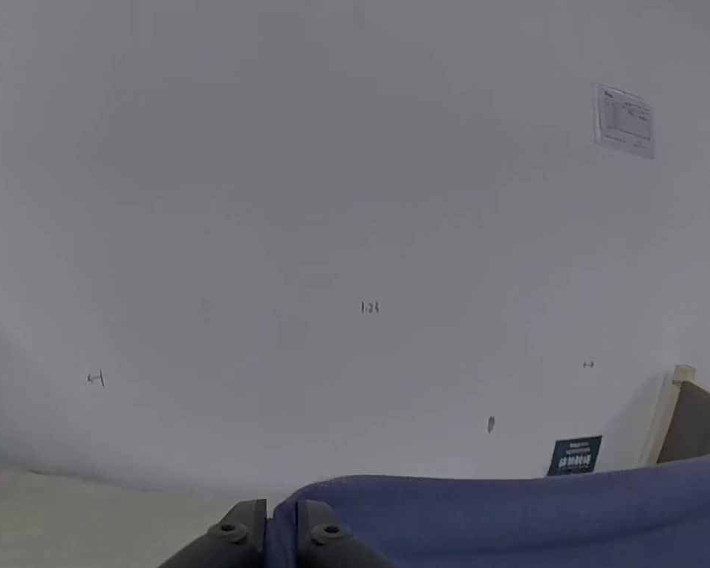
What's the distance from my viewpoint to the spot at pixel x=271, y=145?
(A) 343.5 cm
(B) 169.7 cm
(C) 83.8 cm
C
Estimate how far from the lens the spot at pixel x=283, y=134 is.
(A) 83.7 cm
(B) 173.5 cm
A
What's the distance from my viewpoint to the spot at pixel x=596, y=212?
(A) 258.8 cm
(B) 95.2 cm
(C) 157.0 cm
B
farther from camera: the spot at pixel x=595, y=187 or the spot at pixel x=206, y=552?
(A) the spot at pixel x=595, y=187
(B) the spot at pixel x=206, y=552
A
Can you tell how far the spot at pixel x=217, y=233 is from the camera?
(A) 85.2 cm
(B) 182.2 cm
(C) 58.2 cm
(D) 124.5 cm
A
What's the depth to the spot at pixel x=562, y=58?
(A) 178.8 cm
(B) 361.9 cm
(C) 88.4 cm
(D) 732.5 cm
C
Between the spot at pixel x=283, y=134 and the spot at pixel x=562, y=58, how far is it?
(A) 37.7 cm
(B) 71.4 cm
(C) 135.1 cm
B
